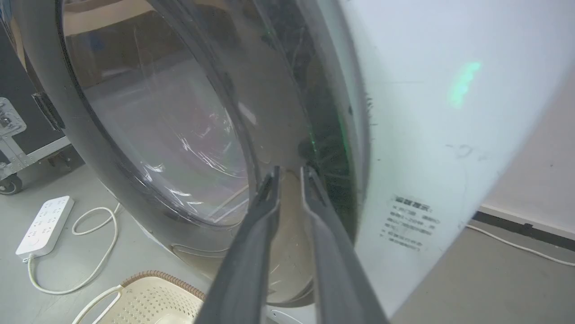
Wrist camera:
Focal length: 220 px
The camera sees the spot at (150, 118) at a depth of 30.4 cm.
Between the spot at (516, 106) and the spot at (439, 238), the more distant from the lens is the spot at (439, 238).
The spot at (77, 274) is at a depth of 58.6 cm.
